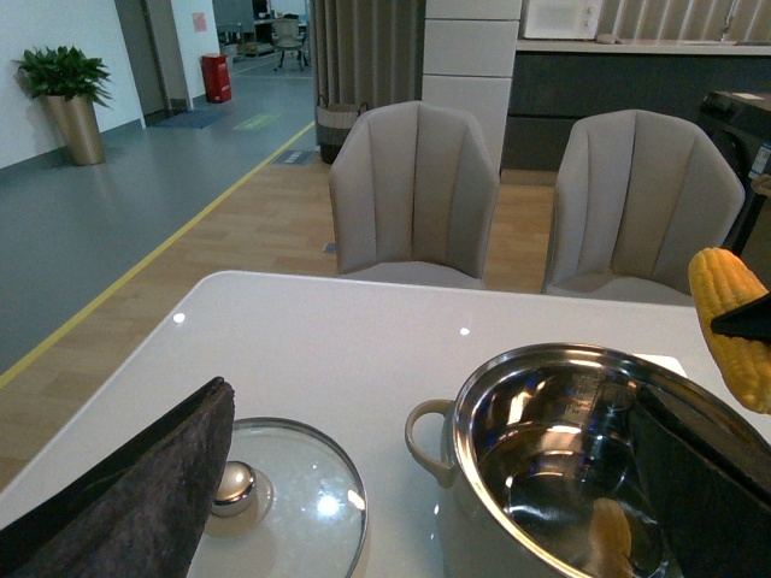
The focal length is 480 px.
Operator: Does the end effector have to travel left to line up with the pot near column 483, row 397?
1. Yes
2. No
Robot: 2.
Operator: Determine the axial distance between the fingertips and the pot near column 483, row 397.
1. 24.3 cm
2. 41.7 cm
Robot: 1.
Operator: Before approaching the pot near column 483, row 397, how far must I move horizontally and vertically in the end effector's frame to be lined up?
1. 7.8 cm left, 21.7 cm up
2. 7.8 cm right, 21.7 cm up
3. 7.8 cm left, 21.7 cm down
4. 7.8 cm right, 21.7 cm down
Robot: 4.
